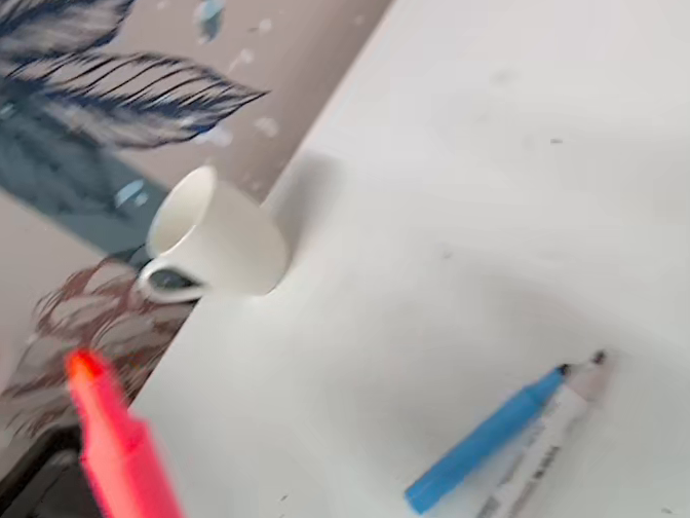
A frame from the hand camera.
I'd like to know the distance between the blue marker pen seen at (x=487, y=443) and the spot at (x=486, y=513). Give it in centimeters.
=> 3.7 cm
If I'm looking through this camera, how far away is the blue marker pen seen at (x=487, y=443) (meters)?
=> 0.393 m
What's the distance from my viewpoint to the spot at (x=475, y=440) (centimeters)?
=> 39.7 cm
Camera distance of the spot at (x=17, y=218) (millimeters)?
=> 691 mm
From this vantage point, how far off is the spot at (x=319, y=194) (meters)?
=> 0.663 m
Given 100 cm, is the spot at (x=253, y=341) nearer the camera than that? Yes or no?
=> yes
